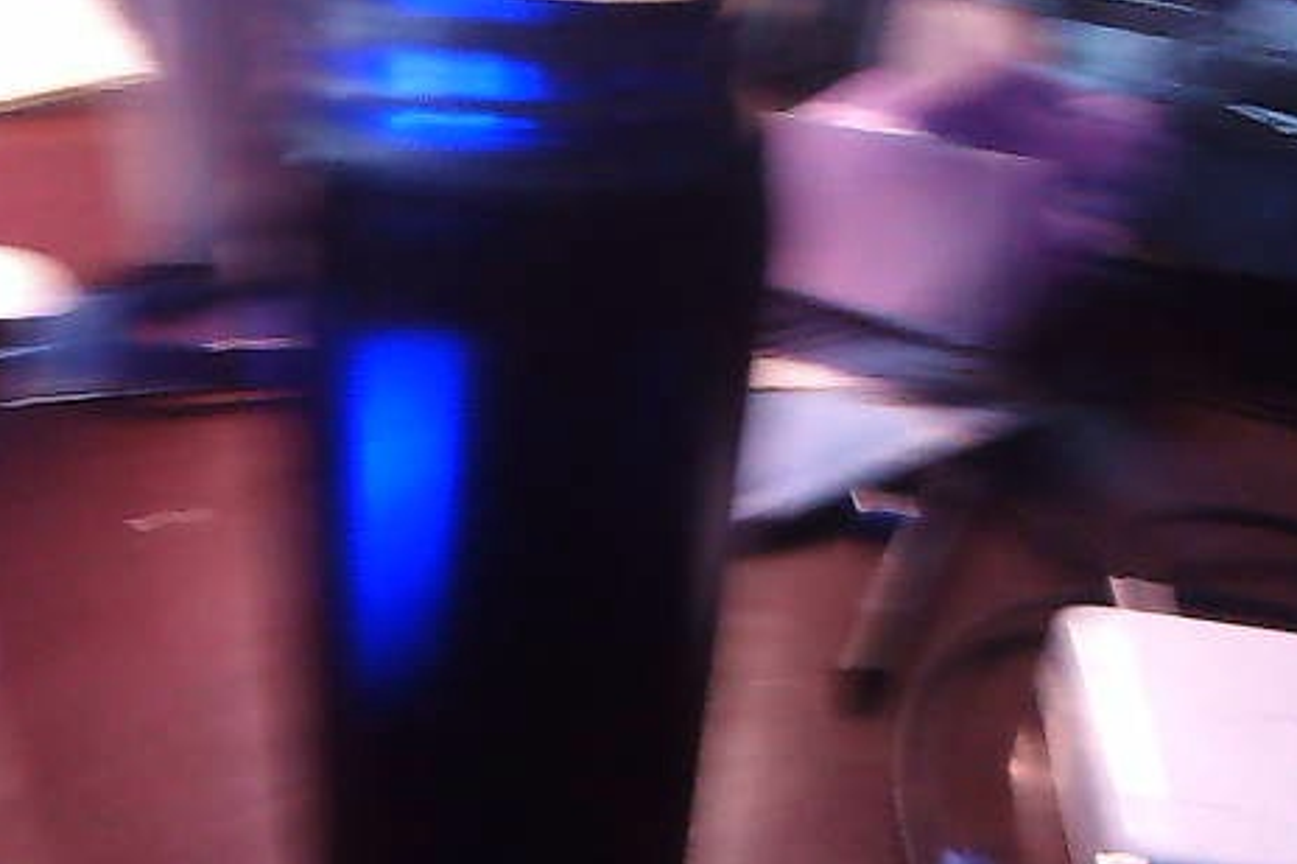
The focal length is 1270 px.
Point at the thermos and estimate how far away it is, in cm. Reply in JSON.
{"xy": [518, 490], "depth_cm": 14.3}
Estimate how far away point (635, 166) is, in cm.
12.9
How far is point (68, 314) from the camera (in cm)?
43.6
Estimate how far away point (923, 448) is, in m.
0.383
